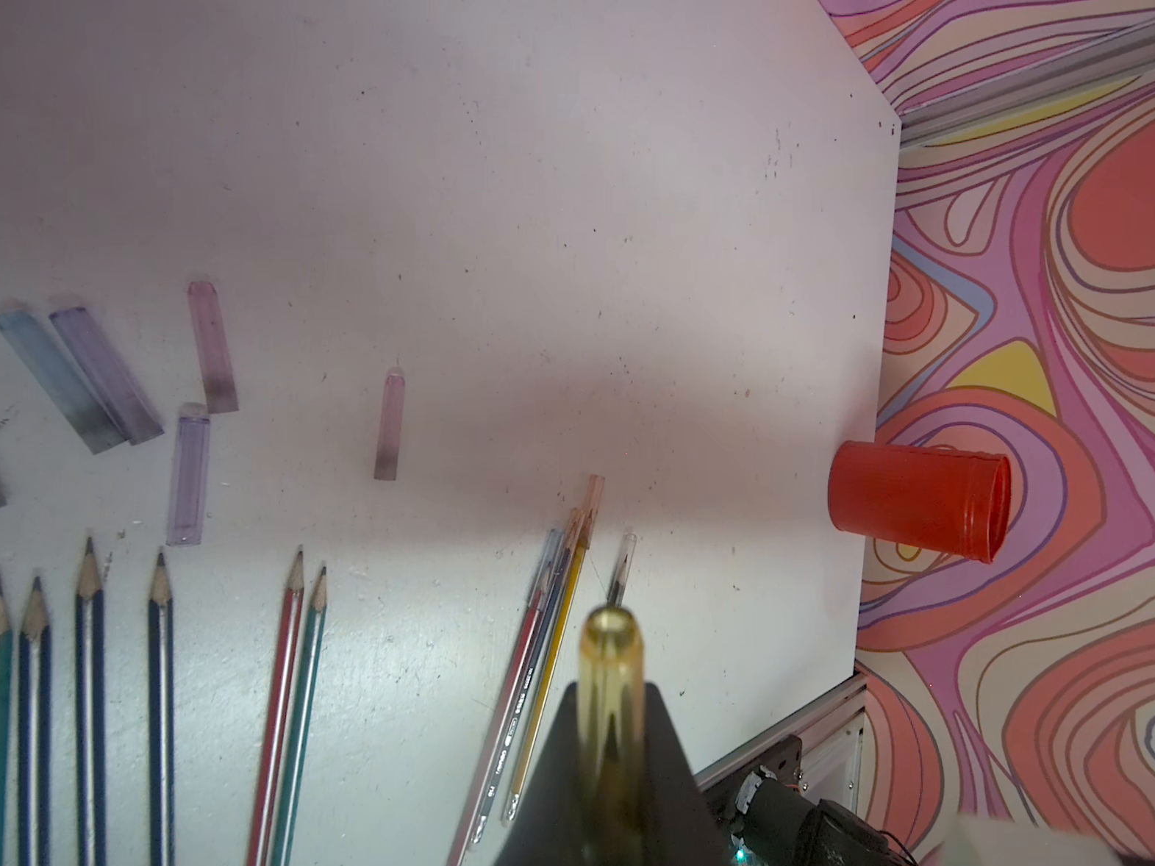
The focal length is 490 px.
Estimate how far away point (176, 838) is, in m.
0.20
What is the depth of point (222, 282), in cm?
19.7
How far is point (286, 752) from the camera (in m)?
0.22
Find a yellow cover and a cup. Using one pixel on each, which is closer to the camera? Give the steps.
Yellow cover: pixel (610, 649), depth ≈ 7.8 cm
Cup: pixel (919, 504), depth ≈ 50.7 cm
Comparison: 7.8 < 50.7
Closer to the camera: yellow cover
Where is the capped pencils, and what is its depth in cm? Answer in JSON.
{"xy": [541, 611], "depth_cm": 31.0}
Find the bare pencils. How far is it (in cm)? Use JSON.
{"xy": [160, 688], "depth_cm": 18.9}
